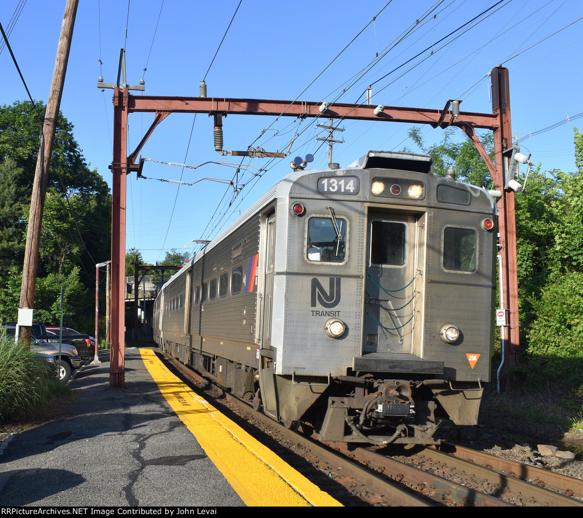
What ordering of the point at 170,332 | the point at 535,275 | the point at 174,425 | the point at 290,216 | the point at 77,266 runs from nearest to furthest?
1. the point at 290,216
2. the point at 174,425
3. the point at 535,275
4. the point at 170,332
5. the point at 77,266

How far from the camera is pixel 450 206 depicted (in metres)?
6.75

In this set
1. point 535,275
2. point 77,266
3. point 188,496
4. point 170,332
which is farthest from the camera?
point 77,266

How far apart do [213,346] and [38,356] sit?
12.3 ft

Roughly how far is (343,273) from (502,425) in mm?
5126

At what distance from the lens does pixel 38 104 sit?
41594 mm

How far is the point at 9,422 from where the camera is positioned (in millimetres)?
8242

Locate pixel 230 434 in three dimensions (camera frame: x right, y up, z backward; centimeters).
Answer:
(-81, -233, -720)

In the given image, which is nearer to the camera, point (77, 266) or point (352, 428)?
point (352, 428)

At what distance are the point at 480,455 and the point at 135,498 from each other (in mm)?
4020

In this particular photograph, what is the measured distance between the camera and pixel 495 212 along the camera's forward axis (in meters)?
7.02

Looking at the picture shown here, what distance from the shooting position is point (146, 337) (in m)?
55.8

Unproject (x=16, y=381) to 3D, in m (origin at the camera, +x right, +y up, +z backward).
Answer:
(-4.15, -1.85, -8.16)

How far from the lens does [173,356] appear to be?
22.5 metres

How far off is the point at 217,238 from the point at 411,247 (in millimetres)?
6722

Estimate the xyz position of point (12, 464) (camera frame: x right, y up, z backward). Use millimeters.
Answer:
(-2937, -2165, -5680)

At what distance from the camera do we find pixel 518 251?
1548 cm

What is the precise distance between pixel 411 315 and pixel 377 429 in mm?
1672

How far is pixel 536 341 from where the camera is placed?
13781 mm

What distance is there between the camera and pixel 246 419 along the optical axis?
973cm

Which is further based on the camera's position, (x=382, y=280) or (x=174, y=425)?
(x=174, y=425)

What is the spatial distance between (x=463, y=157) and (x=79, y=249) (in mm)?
25890
